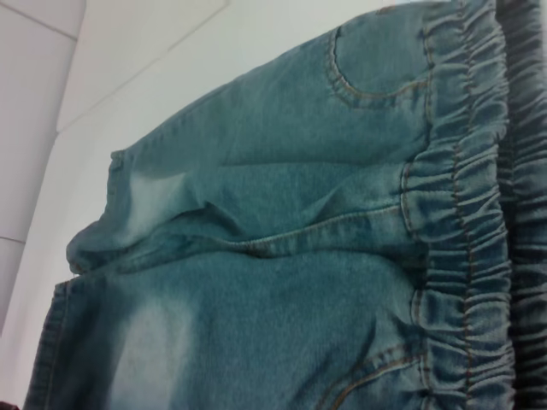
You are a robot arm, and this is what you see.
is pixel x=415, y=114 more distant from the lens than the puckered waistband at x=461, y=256 Yes.
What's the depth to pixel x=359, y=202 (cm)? 27.8cm from the camera.
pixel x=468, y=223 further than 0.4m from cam No.
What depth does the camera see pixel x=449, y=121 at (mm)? Somewhere near 260mm.
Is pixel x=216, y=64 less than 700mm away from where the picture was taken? Yes.
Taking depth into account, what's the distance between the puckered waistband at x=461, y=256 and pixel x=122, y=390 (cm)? 33.2cm or so.
